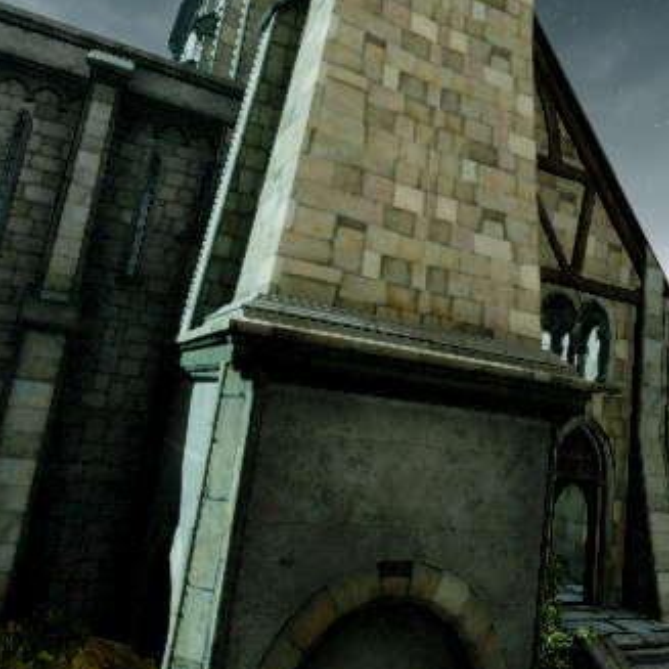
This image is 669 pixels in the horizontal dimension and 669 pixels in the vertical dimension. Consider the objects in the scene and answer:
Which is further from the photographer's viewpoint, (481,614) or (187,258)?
(187,258)

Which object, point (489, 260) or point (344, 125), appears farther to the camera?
point (489, 260)

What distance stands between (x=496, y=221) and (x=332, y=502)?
4.78 m

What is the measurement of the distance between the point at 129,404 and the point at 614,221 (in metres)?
10.6

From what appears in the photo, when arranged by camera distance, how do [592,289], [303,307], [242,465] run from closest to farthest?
[242,465], [303,307], [592,289]

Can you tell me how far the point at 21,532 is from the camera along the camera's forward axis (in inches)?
412

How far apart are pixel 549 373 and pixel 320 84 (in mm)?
5122

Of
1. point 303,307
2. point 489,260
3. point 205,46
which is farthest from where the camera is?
point 205,46

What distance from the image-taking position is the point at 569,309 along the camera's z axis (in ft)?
43.7

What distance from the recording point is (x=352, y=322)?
27.2 ft

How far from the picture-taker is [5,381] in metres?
10.7

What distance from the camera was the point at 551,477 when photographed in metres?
9.10

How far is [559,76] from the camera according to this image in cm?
1337

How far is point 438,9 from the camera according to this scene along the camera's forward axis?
387 inches

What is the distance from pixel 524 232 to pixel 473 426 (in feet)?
10.7

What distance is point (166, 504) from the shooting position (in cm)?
1042

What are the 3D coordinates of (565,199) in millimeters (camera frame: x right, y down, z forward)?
(5023, -2947, 13463)

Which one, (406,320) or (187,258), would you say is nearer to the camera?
(406,320)

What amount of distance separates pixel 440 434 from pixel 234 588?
9.85 ft

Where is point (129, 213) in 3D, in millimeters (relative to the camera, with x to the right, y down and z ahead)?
(-3646, -2257, 12244)

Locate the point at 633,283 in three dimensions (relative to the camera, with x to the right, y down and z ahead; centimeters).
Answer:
(677, -118, 1407)

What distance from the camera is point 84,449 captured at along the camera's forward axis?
11.7 meters

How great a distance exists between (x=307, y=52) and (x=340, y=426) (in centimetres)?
570
